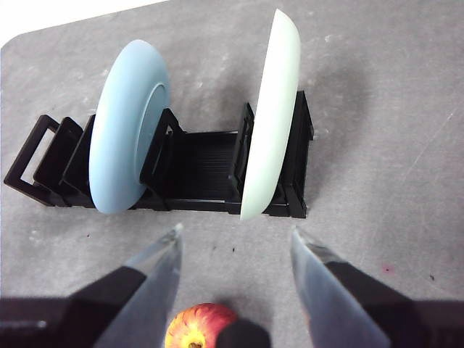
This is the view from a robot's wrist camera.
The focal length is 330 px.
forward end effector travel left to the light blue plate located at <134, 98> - 19.9 centimetres.
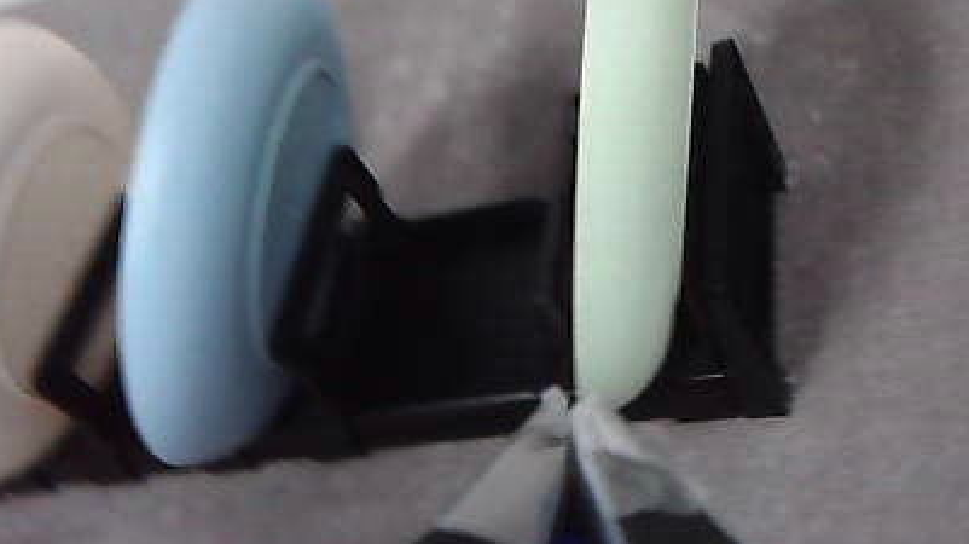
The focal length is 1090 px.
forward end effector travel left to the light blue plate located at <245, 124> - 23.3 centimetres.
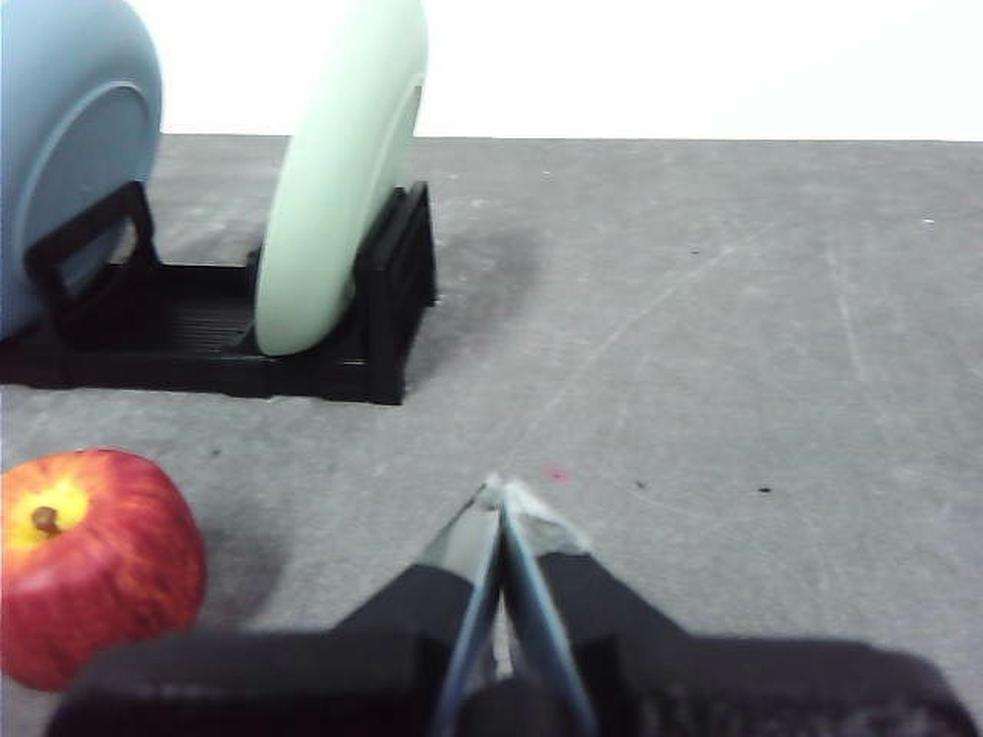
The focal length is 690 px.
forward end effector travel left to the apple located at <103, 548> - 5.4 centimetres.
